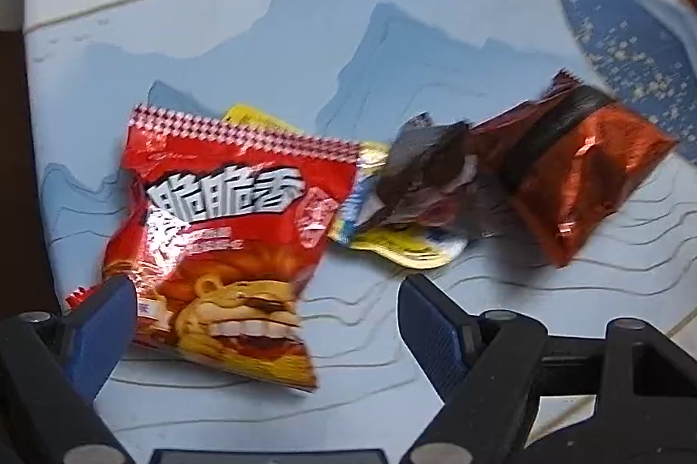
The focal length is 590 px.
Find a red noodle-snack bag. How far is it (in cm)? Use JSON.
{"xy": [232, 243], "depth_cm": 21.9}
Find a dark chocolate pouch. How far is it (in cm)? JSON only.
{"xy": [426, 176], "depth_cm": 22.1}
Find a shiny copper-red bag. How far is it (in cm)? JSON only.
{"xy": [584, 176], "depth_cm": 23.0}
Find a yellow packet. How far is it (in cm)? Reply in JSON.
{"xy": [402, 243], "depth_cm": 24.1}
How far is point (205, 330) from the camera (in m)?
0.199
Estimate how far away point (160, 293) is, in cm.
20.6
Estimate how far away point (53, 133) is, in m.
0.272
